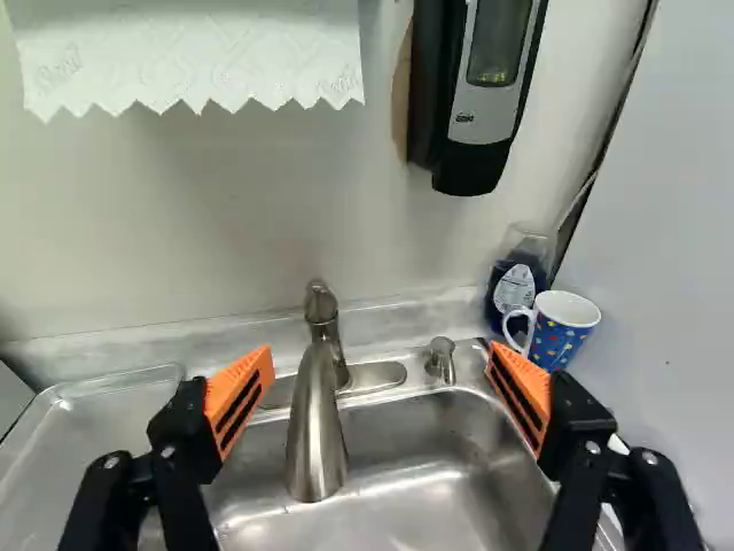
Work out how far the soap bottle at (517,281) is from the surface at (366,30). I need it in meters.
Roughly 0.404 meters
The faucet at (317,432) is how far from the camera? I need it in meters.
Roughly 0.215 meters
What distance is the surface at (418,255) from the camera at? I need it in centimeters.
Roughly 48.8 centimeters
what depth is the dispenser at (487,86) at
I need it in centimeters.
Roughly 27.4 centimeters
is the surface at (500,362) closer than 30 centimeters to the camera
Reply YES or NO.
YES
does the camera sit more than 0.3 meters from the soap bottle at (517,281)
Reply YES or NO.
YES
